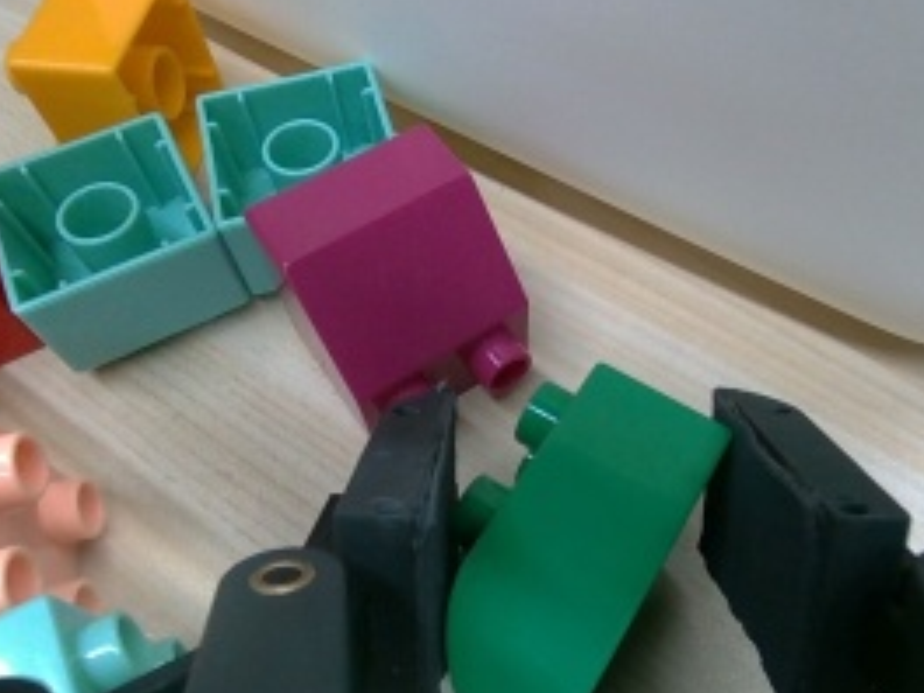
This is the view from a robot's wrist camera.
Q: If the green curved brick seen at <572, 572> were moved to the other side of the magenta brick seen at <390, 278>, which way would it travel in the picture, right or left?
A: left
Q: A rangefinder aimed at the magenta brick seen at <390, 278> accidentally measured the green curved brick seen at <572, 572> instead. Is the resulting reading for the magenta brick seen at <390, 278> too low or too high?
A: too low
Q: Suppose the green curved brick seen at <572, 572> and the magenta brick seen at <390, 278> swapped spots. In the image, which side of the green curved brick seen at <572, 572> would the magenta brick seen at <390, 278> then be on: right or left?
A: right
